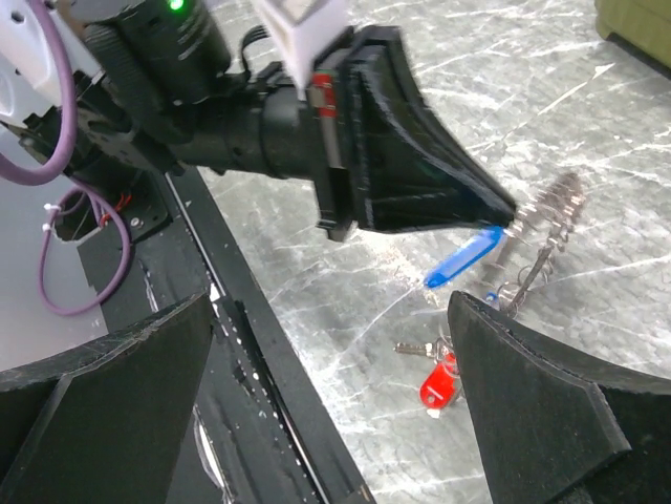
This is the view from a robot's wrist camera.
Checking the surface at (369, 129) against the surface at (406, 378), the one with less depth is the surface at (369, 129).
Depth-wise, of the surface at (479, 76) and the surface at (57, 415), the nearer is the surface at (57, 415).
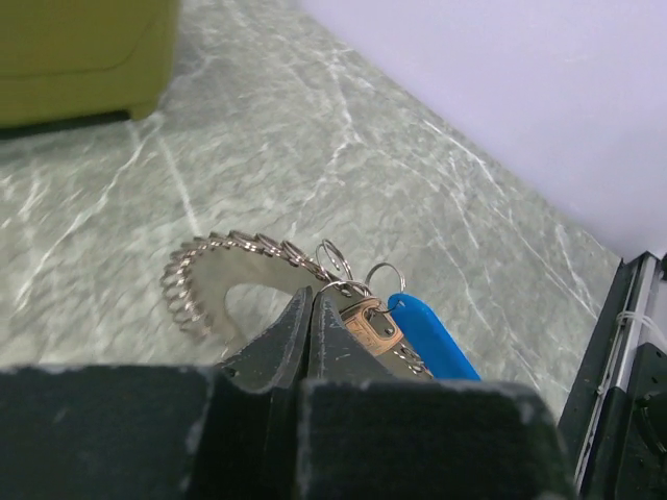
Checking the surface at (46, 171) against the surface at (541, 252), the one with less depth is the surface at (46, 171).
Depth-wise, of the surface at (265, 34) and the surface at (326, 356), the nearer is the surface at (326, 356).
